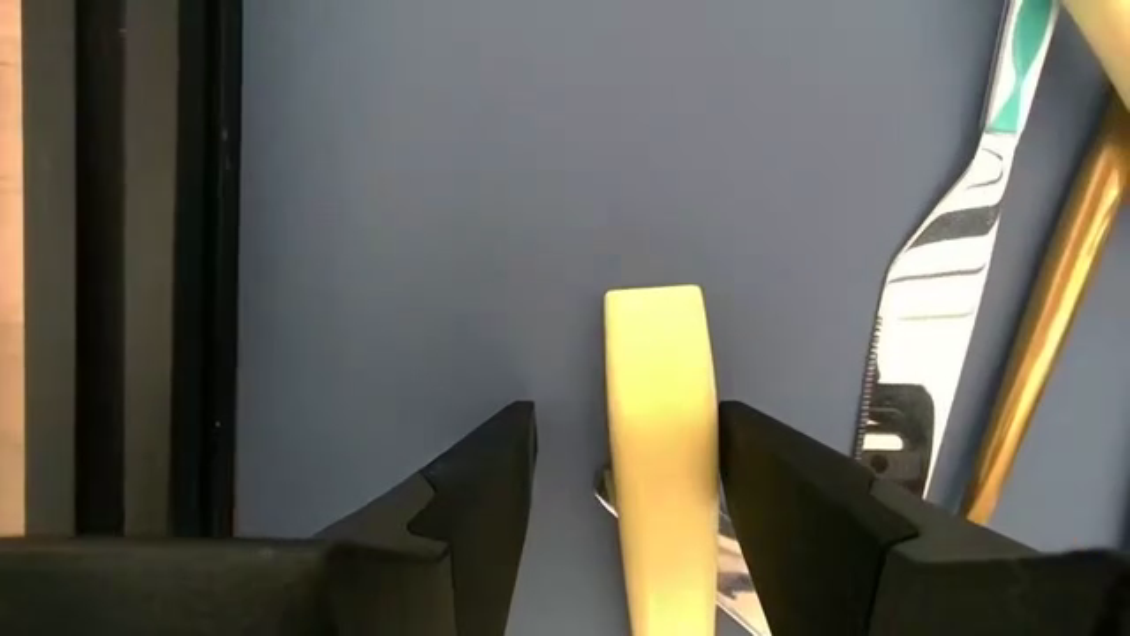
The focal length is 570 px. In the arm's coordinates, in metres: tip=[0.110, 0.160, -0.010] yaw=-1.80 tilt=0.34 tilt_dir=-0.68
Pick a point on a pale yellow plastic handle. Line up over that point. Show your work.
Pale yellow plastic handle: at (662, 442)
Where the gripper would land: (623, 423)
Offset right in the picture ~ 0.004 m
Offset up in the picture ~ -0.001 m
Picture right, in the arm's axes = (cos(yaw), sin(yaw)) = (cos(-1.80), sin(-1.80)) = (-0.227, -0.974)
Picture up, in the arm's axes = (-sin(yaw), cos(yaw)) = (0.974, -0.227)
Move = offset right * picture right + offset up * picture up = 0.004 * (-0.227, -0.974) + (-0.001) * (0.974, -0.227) = (-0.002, -0.004) m
New position = tip + move = (0.110, 0.160) + (-0.002, -0.004) = (0.108, 0.156) m
Distance to move = sqrt((-0.002)**2 + (-0.004)**2) = 0.004 m
Lined up already (within 0.02 m)? 0.004 < 0.02, so yes
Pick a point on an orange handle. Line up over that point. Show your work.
Orange handle: at (1046, 301)
Where the gripper would land: (623, 423)
Offset right in the picture ~ 0.088 m
Offset up in the picture ~ 0.024 m
Picture right, in the arm's axes = (cos(yaw), sin(yaw)) = (cos(-1.80), sin(-1.80)) = (-0.227, -0.974)
Picture up, in the arm's axes = (-sin(yaw), cos(yaw)) = (0.974, -0.227)
Move = offset right * picture right + offset up * picture up = 0.088 * (-0.227, -0.974) + 0.024 * (0.974, -0.227) = (0.003, -0.091) m
New position = tip + move = (0.110, 0.160) + (0.003, -0.091) = (0.113, 0.069) m
Distance to move = sqrt(0.003**2 + (-0.091)**2) = 0.091 m
Lined up already (within 0.02 m)? 0.091 >= 0.02, so no
